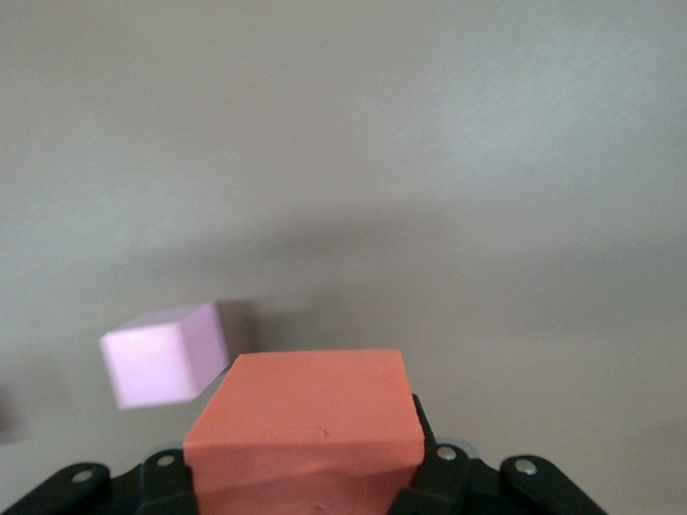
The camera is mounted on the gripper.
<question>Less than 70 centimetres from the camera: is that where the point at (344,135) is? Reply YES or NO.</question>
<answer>YES</answer>
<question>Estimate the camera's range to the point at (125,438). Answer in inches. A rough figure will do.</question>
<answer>The camera is 15 inches from the point at (125,438).</answer>
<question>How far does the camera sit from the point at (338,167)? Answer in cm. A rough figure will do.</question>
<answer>The camera is 31 centimetres from the point at (338,167).</answer>
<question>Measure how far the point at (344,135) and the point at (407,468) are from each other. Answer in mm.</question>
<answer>Looks like 251 millimetres.</answer>
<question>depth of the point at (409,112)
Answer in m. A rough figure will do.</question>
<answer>Depth: 0.30 metres.</answer>
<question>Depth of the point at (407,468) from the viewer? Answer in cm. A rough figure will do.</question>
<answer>Roughly 10 centimetres.</answer>
